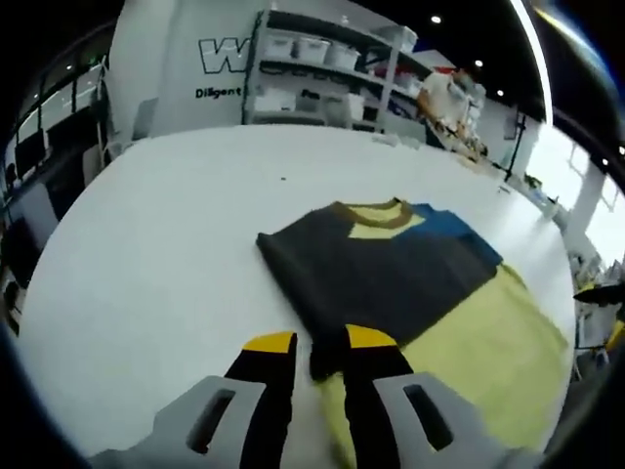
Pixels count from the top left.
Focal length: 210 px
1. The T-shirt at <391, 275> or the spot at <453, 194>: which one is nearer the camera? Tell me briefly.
the T-shirt at <391, 275>
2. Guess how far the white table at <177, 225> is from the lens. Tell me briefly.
Roughly 0.212 metres.
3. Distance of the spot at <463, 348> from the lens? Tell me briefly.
Looks like 0.132 metres.
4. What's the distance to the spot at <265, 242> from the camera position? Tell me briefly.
Approximately 0.196 metres.
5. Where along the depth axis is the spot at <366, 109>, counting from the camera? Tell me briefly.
Depth: 2.535 metres.
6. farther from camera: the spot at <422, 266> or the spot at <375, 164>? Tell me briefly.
The spot at <375, 164> is further away.
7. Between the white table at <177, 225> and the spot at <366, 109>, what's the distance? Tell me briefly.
roughly 3.047 metres
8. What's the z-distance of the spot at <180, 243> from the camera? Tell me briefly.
The camera is 0.190 metres from the spot at <180, 243>.
